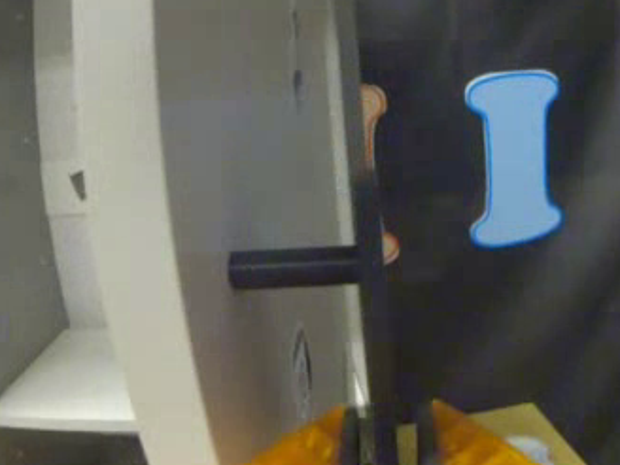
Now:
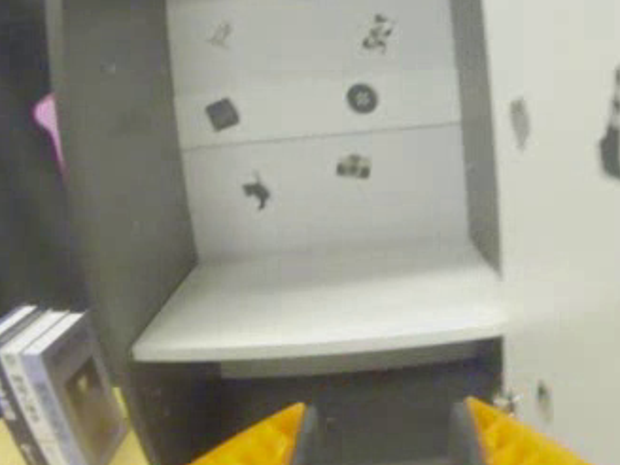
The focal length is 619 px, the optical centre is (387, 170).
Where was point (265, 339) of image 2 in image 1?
[114, 412]
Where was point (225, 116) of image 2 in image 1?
[82, 186]
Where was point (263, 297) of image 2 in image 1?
[115, 369]
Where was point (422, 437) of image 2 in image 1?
out of view
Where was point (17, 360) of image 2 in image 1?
out of view
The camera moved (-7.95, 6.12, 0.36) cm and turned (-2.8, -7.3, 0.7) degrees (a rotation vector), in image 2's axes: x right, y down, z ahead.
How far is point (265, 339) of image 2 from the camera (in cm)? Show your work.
Match in image 1: (114, 412)
Lens distortion: too large to triangulate
Depth ≈ 51.4 cm
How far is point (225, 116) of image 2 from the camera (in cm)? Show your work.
Match in image 1: (82, 186)
Lens distortion: too large to triangulate
Depth ≈ 74.6 cm
